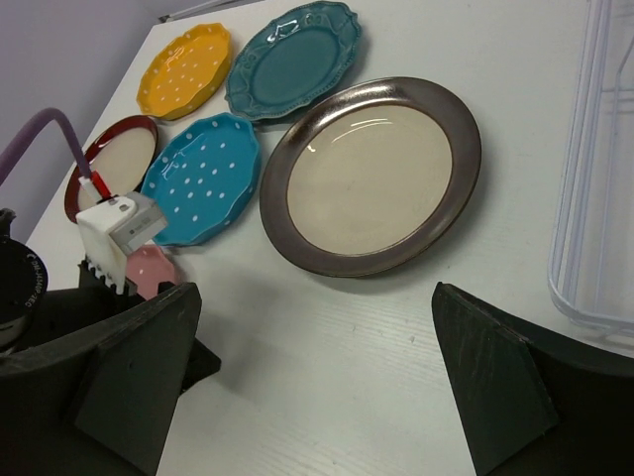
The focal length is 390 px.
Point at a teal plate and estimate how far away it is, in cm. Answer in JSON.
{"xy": [292, 59], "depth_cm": 53.5}
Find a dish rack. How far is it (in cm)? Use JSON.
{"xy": [594, 198], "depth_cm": 29.6}
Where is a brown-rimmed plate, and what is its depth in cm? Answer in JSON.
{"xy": [371, 178], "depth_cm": 38.9}
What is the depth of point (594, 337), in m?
0.261
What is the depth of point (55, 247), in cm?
62.5
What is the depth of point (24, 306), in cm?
21.6
